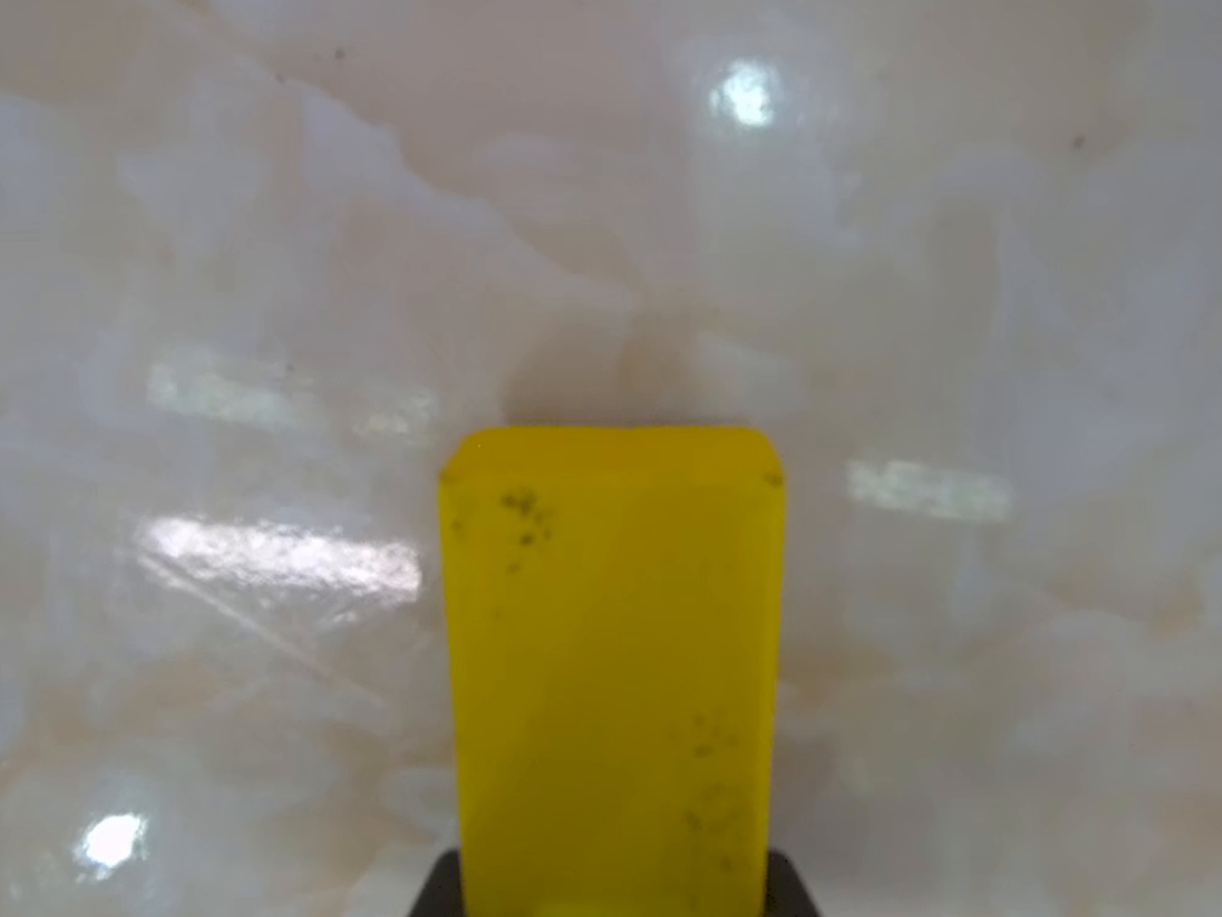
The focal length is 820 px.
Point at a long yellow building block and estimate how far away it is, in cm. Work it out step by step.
Position in the image: (607, 534)
Edges: (461, 816), (765, 816)
Apparent size = 765 - 461 = 304 px
Actual size: about 2.8 cm
Distance = focal length * actual size / apparent size = 820 * 2.8 / 304 = 7.6 cm
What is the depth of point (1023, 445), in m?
0.088
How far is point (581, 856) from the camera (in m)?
0.075
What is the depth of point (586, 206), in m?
0.081
